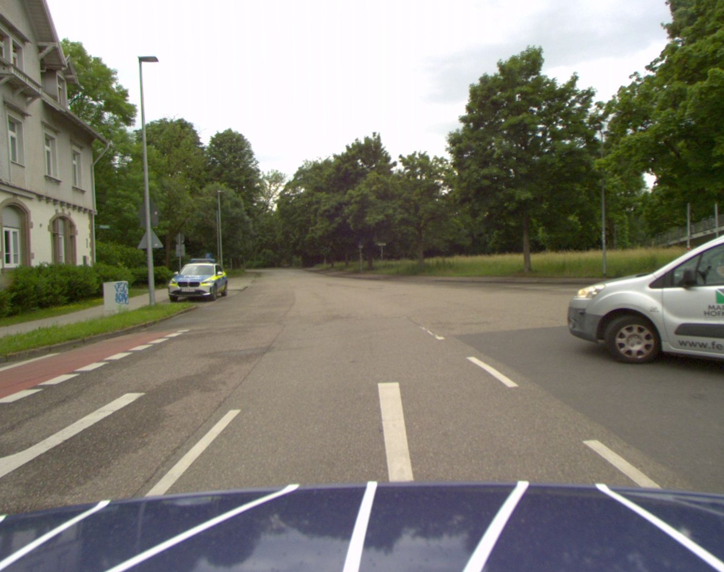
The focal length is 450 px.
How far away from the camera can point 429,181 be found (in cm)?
3069

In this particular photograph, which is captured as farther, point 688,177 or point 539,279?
point 539,279

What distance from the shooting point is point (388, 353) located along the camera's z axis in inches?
299

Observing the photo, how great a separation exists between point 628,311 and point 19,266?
22.0 meters

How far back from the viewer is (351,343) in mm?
8548

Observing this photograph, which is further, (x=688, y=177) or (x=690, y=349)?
(x=688, y=177)

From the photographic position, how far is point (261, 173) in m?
72.7

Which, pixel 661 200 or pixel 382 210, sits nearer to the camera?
pixel 661 200

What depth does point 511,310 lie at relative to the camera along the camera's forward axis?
12.0m

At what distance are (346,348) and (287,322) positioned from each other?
4.05 metres

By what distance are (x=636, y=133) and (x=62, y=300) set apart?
23136 millimetres

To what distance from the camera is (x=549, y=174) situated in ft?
75.8

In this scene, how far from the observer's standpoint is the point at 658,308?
521 centimetres

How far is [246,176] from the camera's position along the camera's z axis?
6161 centimetres

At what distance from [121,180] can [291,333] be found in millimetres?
31929

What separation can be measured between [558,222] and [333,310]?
49.7 ft

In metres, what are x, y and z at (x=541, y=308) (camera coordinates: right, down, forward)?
(4.98, 0.60, 12.25)

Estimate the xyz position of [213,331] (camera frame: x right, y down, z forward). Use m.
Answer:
(-3.63, 1.08, 11.16)

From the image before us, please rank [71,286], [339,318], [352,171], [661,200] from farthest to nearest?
[352,171]
[661,200]
[71,286]
[339,318]

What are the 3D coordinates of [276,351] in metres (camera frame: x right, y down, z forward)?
(-1.53, 1.18, 8.26)

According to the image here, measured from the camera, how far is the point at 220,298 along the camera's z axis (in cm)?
2143

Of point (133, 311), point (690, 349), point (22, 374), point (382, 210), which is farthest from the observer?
point (382, 210)

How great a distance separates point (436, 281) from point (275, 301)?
12.1m
